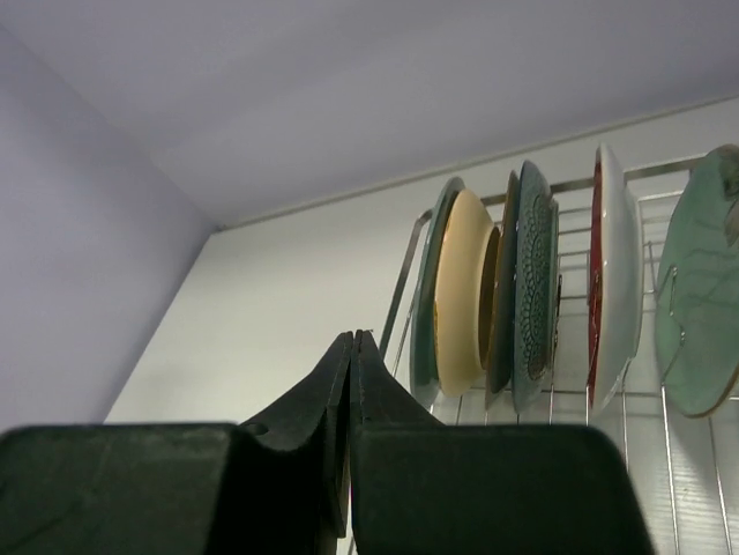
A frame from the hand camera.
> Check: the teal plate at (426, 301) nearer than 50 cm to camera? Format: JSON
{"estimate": true}
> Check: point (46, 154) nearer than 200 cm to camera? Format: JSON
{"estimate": true}
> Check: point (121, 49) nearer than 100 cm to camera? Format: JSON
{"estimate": true}
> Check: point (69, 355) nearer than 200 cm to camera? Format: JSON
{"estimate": true}
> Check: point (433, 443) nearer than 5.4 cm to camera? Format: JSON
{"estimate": true}
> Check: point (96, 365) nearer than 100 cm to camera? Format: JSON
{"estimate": true}
